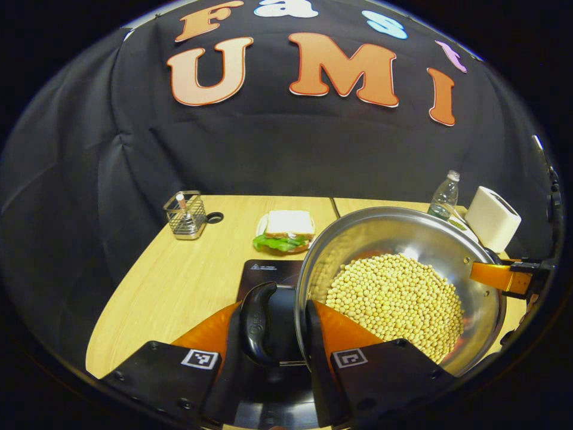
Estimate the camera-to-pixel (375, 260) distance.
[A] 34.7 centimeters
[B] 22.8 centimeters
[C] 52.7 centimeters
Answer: [B]
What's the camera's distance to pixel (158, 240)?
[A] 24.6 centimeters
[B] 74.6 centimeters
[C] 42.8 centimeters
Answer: [C]
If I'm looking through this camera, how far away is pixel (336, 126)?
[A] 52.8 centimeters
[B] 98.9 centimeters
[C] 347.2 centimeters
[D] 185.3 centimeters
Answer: [A]
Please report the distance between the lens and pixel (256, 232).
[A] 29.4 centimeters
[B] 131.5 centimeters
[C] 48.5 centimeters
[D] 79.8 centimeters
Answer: [C]
